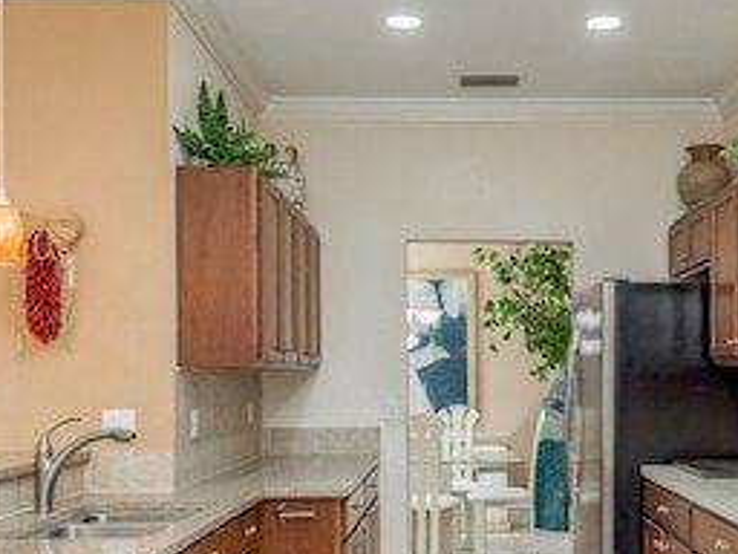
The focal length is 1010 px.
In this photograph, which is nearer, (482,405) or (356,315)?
(356,315)

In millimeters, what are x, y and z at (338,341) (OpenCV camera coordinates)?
(-146, 354, 5439)

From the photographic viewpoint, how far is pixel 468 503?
704 cm

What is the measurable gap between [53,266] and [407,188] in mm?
2158

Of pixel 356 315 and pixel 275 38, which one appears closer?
pixel 275 38

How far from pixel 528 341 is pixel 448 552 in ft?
5.72

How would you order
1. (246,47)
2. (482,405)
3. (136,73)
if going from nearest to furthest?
1. (136,73)
2. (246,47)
3. (482,405)

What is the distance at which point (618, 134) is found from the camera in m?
5.37

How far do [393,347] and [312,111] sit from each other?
51.9 inches

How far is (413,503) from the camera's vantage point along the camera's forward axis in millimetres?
6332

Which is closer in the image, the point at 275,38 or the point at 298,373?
the point at 275,38

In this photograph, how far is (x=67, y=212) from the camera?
12.9 ft

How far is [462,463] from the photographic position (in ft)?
24.3

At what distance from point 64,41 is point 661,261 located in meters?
3.05

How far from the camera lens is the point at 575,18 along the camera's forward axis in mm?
4181

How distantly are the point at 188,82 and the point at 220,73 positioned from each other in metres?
0.53

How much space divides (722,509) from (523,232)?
8.30 ft

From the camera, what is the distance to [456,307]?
8.86 meters

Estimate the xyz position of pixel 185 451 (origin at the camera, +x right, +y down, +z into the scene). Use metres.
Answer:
(-0.69, 0.68, 3.98)

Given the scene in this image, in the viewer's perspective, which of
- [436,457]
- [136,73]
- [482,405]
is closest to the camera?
[136,73]

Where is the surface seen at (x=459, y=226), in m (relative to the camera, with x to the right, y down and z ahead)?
(0.50, -0.26, 5.41)

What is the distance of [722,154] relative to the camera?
16.7 feet

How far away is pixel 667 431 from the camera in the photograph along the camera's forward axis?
4343 mm
